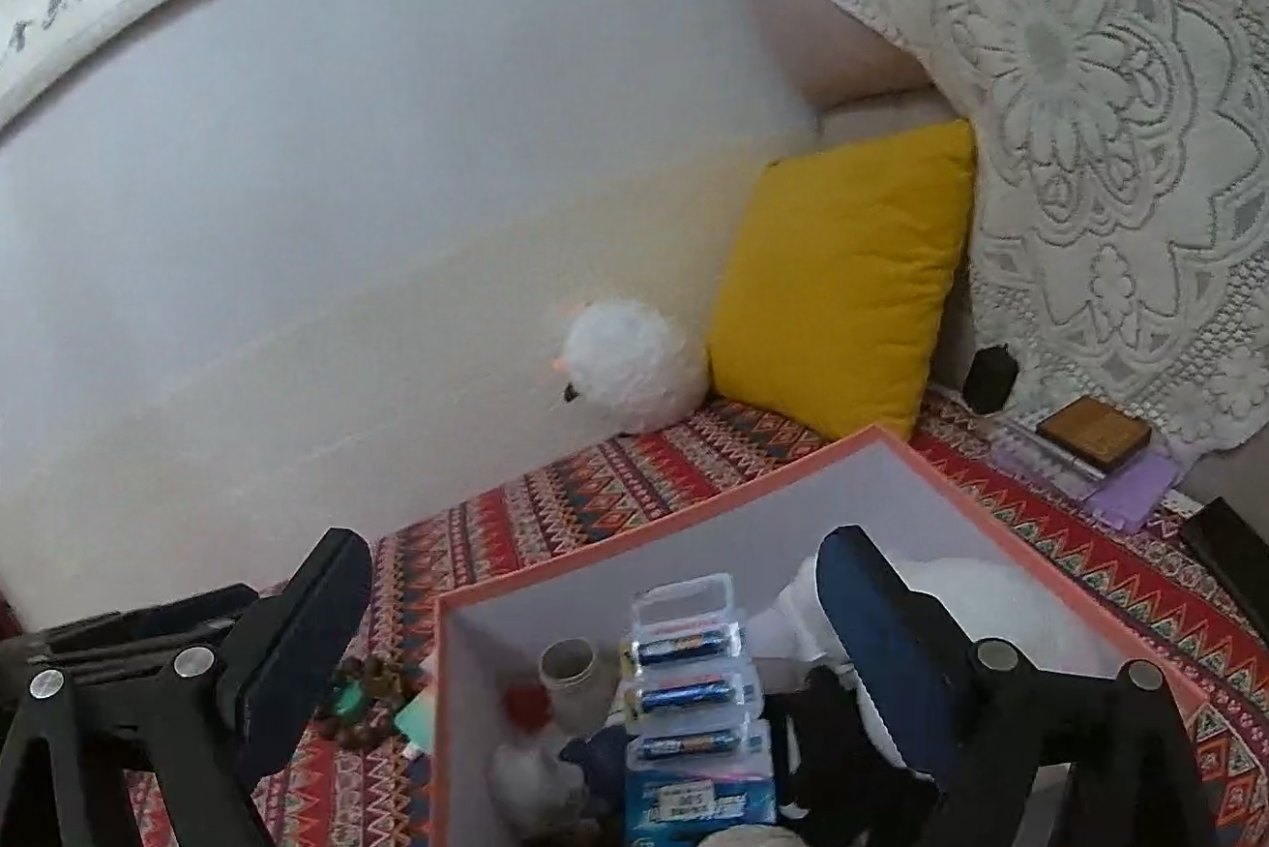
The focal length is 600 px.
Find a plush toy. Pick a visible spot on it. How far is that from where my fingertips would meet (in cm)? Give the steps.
Where the fingertips would meet: pixel (600, 531), depth: about 12.9 cm
Plush toy: pixel (631, 362), depth: about 78.0 cm
Ahead = object depth - fingertip depth = 78.0 - 12.9 = 65.1 cm
Right of the fingertips: about 4.6 cm
Down from the fingertips: about -4.3 cm
Distance = sqrt(ahead^2 + right^2 + down^2) = sqrt(65.1^2 + 4.6^2 + (-4.3)^2) = 65.4 cm
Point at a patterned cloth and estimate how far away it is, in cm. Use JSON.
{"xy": [345, 816], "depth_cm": 35.4}
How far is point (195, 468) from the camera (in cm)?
74.2
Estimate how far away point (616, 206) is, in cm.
84.1
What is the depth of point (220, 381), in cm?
73.2
